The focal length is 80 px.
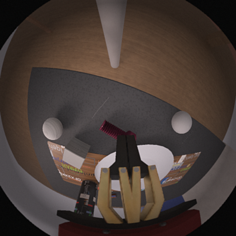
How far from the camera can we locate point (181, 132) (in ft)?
0.385

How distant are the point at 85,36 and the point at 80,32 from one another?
106 mm

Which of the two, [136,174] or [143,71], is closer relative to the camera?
[136,174]

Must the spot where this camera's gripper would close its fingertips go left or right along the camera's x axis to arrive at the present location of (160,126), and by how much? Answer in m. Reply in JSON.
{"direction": "right", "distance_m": 0.075}

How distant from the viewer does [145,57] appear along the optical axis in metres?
0.763

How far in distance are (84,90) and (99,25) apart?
1.254 meters

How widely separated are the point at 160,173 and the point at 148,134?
150 mm

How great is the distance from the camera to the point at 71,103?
0.444ft

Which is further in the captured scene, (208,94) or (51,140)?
(208,94)

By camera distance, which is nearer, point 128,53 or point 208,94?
point 128,53

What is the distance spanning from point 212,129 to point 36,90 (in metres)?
2.773

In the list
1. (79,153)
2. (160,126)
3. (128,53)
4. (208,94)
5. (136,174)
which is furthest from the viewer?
(208,94)

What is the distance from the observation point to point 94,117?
144mm

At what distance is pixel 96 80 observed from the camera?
0.409 ft

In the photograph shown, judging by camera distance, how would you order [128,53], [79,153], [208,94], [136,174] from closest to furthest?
[136,174], [79,153], [128,53], [208,94]

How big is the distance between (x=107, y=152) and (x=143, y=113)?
0.356ft

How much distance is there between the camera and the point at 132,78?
0.848m

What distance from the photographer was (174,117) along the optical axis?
0.126 metres

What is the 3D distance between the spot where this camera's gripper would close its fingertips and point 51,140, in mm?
188

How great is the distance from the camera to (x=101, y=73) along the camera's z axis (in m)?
0.821

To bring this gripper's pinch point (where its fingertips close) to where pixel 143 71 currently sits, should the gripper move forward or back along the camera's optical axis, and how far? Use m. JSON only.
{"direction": "forward", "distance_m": 0.715}

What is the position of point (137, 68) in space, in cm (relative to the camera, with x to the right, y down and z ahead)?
(21.8, -55.0, 80.9)

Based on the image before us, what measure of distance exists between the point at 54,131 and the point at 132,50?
104.0cm

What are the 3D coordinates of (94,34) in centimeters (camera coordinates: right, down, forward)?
(-28.6, -101.3, 64.7)

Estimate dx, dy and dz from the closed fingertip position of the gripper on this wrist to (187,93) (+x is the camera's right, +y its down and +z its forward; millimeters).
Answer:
(987, -382, 785)

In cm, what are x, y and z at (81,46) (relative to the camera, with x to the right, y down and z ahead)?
(-44.1, -87.0, 69.1)

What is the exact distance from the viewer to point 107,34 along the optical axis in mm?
235
